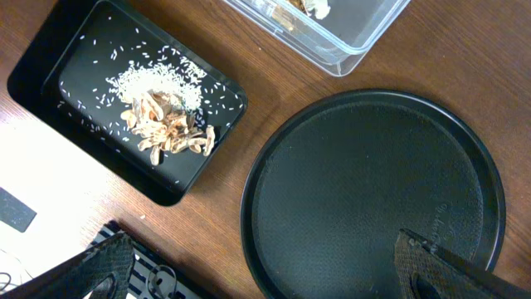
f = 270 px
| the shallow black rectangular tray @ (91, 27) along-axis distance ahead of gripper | 0.339 metres |
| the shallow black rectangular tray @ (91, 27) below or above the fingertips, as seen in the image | above |
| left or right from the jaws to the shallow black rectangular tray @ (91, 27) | left |
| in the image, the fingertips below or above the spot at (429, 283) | above |
